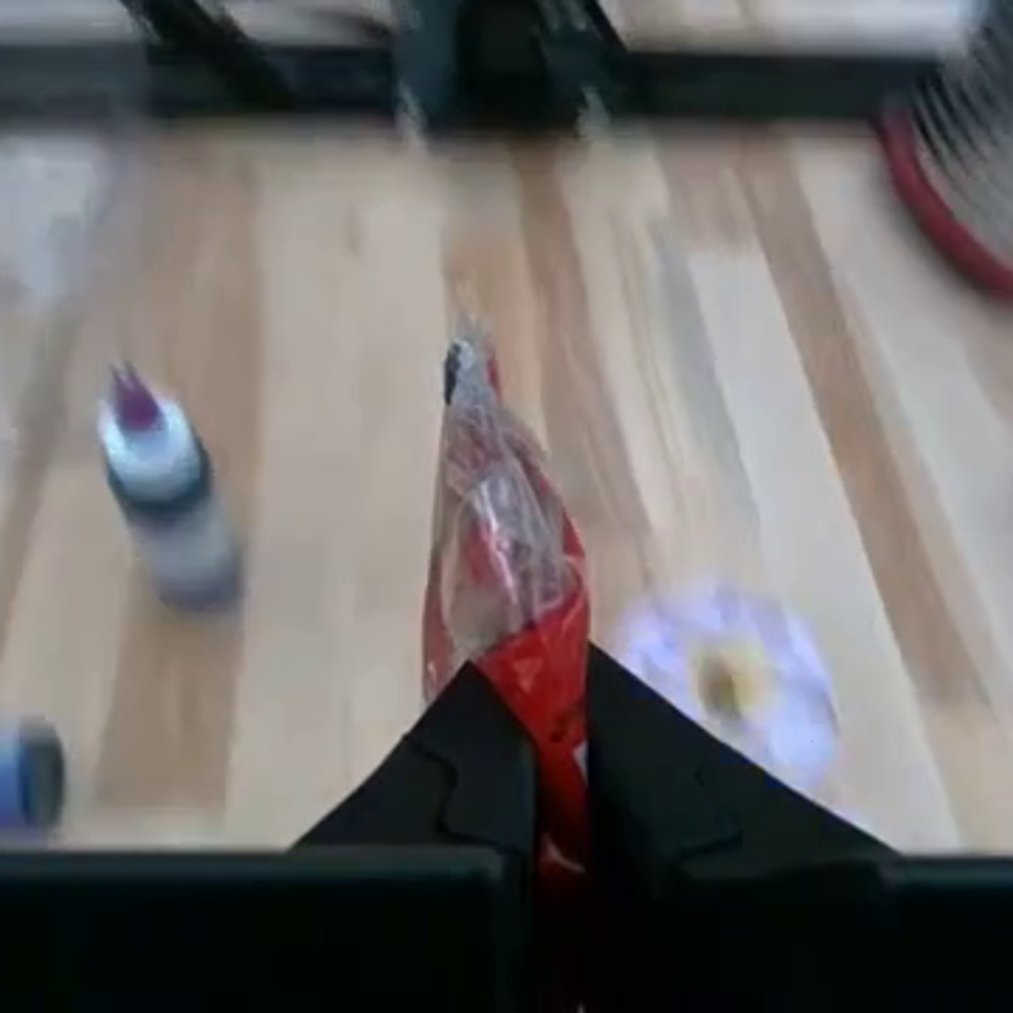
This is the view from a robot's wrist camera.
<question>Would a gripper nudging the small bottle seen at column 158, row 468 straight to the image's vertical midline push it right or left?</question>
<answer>Right.</answer>
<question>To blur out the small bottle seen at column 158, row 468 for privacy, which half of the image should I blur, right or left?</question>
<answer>Left.</answer>
